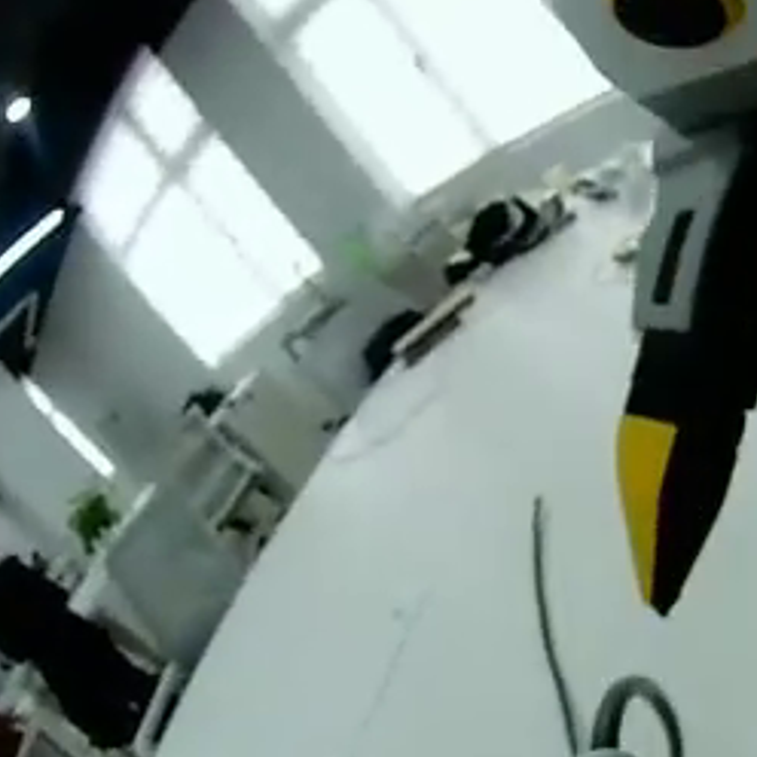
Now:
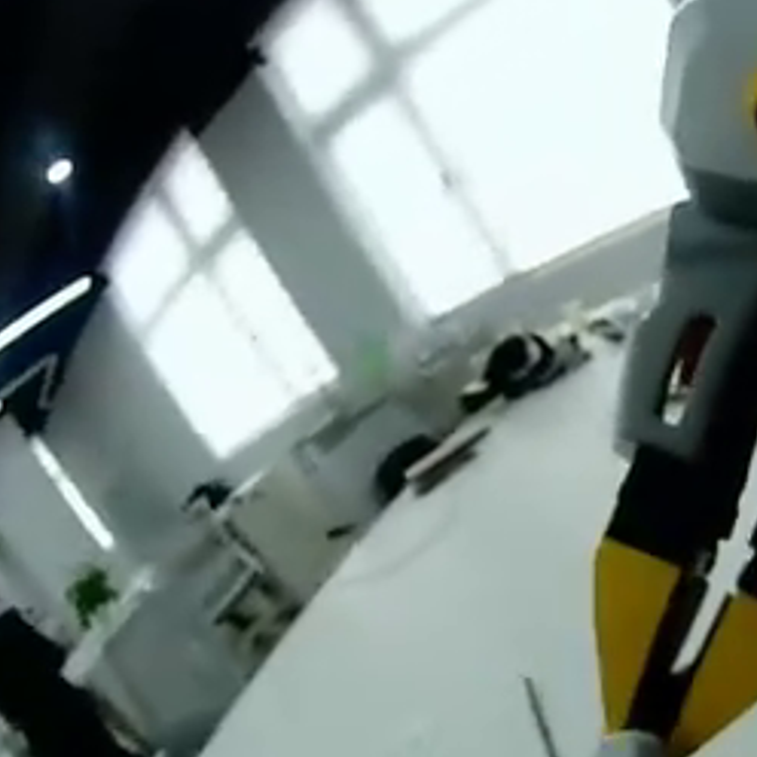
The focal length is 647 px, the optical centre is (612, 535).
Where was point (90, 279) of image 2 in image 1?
[62, 210]
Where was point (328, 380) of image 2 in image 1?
[312, 272]
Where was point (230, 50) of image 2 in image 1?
out of view
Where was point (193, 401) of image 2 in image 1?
[178, 312]
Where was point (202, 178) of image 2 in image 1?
[167, 92]
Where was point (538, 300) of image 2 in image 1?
[521, 170]
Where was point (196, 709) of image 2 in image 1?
[202, 616]
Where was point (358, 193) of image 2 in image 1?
[327, 86]
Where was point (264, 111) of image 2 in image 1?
[224, 17]
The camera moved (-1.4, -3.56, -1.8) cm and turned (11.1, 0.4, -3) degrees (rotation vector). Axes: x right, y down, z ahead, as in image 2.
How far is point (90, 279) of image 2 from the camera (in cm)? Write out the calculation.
In image 1: (62, 210)
Lens distortion: too large to triangulate
Estimated depth ≈ 277.7 cm
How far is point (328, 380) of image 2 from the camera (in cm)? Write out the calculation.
In image 1: (312, 272)
Lens distortion: too large to triangulate
Estimated depth ≈ 297.5 cm
